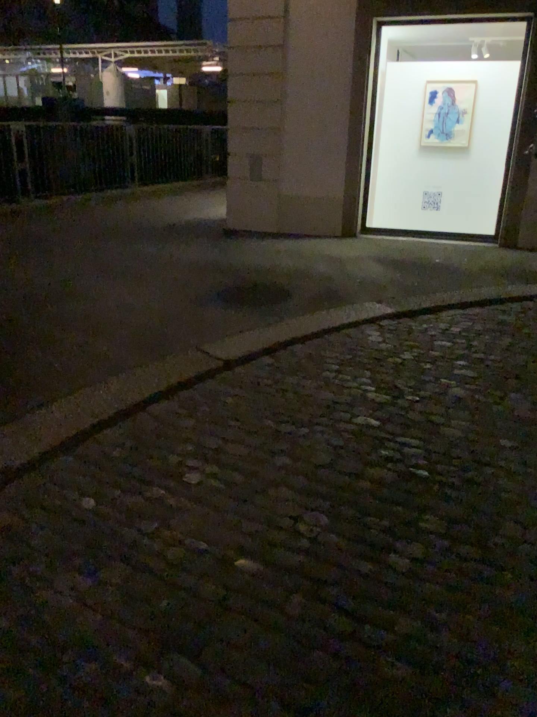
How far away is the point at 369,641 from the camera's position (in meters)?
1.59

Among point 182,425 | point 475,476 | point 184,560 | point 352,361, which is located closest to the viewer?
point 184,560

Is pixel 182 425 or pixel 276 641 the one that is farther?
pixel 182 425

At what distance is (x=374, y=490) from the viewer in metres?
2.28

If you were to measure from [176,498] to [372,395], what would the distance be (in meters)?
1.24

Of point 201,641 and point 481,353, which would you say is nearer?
point 201,641

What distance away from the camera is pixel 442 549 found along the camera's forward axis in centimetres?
194

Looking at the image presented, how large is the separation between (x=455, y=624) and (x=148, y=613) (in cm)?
87

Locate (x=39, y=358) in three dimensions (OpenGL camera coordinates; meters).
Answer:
(-1.30, -0.04, -3.37)

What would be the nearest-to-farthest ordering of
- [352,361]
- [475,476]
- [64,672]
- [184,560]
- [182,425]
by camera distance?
[64,672], [184,560], [475,476], [182,425], [352,361]

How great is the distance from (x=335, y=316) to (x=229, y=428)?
169 cm

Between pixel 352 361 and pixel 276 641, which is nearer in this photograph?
pixel 276 641

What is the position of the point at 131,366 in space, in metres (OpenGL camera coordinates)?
(-0.77, -0.09, -3.34)

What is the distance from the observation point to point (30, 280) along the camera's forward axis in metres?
4.74

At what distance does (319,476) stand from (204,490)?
46 centimetres

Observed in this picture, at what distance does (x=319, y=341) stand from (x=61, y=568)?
225cm

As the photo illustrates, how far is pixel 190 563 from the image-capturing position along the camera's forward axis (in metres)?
1.91

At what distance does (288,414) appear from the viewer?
2881 millimetres

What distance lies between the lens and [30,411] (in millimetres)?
2832

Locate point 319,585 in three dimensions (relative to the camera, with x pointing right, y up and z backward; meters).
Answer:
(0.16, -0.71, -1.80)

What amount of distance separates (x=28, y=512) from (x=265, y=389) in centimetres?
136

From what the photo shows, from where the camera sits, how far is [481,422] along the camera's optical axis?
107 inches

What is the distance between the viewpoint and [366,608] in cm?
171
